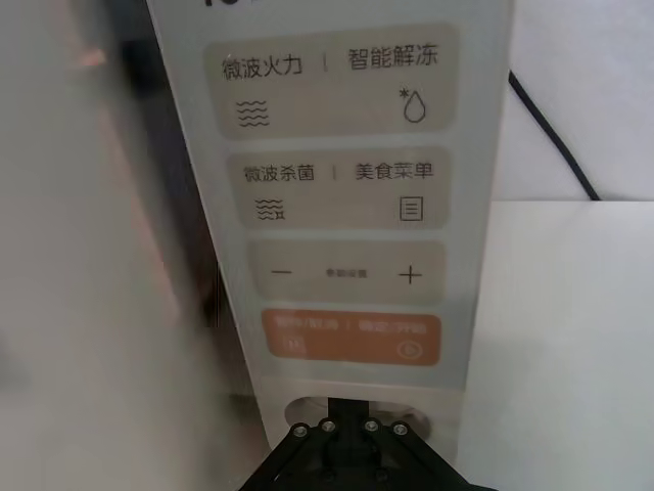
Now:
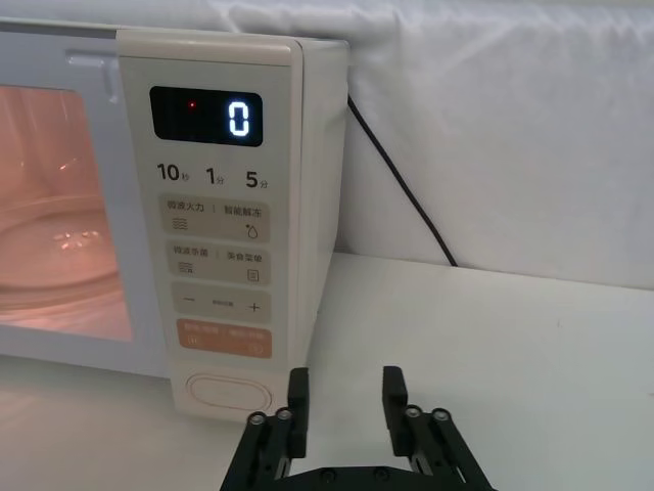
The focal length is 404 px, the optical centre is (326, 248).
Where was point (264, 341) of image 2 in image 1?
[425, 336]
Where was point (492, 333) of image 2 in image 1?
out of view
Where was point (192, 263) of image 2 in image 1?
[283, 199]
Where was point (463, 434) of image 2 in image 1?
out of view
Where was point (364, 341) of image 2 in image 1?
[512, 313]
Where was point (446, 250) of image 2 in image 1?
[583, 180]
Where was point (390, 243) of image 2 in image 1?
[504, 181]
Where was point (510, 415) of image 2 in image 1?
out of view
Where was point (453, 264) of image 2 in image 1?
[593, 198]
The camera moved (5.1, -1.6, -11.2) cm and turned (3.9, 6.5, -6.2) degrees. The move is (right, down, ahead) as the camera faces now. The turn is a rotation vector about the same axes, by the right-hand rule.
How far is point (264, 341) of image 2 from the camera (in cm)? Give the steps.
In image 1: (425, 336)
Lens distortion: small
Corrected for the turn = (425, 336) rotated by (-3.9, -6.5, 6.2) degrees = (367, 371)
Shift in x = 367 - 264 = 103 px
Pixels from centre = 367 - 326 = 41 px
Depth = (focal length * move right - pixels from centre * move ahead) / shift = (404 * 5.1 - 41 * (-11.2)) / 103 = (2060.4 - (-459.2)) / 103 = 2519.6 / 103 = 24.5 cm
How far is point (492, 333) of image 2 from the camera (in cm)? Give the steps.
In image 1: out of view, so can't triangulate
Estimated depth: about 40.9 cm
